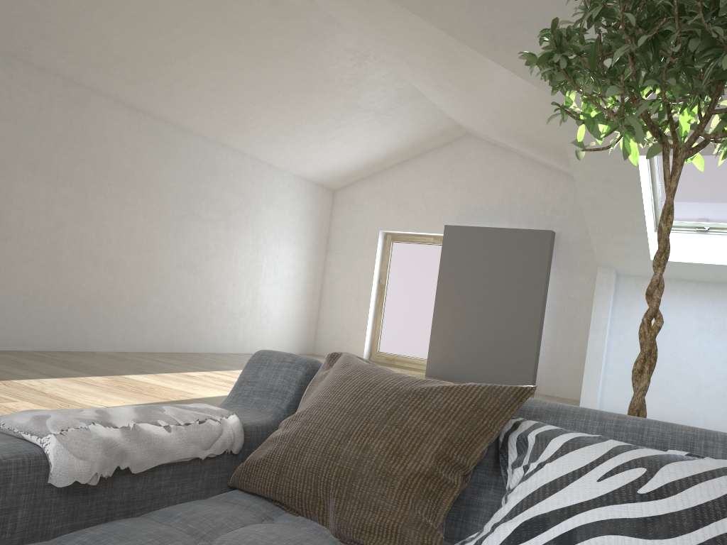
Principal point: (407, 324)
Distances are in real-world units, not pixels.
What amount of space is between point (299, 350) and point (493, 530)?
9.47 metres

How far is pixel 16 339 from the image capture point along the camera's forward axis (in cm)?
623

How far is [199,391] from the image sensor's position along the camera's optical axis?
5187mm

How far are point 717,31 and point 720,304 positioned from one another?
6.40 m

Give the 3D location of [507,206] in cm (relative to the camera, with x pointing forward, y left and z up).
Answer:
(917, -146, 173)

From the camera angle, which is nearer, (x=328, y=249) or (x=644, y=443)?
(x=644, y=443)

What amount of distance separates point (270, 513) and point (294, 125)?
7647mm

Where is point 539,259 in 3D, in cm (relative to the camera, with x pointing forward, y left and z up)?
(859, -181, 89)

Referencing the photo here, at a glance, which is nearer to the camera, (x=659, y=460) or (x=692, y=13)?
(x=659, y=460)

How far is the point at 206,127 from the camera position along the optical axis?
7.80m

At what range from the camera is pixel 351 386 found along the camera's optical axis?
4.33 feet

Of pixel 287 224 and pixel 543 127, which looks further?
pixel 287 224

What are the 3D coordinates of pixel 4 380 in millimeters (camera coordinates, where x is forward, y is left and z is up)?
(4534, 2896, -403)

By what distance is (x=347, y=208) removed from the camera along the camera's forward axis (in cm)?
1046

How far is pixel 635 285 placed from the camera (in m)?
7.49

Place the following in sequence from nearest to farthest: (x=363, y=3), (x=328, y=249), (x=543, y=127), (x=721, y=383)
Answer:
(x=363, y=3) → (x=543, y=127) → (x=721, y=383) → (x=328, y=249)

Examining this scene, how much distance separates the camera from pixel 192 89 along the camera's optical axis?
6.97 metres

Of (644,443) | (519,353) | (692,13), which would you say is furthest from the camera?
(519,353)

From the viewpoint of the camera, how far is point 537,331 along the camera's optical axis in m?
8.55

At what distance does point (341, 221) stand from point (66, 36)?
522 cm

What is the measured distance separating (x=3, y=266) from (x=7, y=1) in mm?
2336

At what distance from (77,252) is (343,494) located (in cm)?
656

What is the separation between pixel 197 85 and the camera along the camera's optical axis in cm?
691
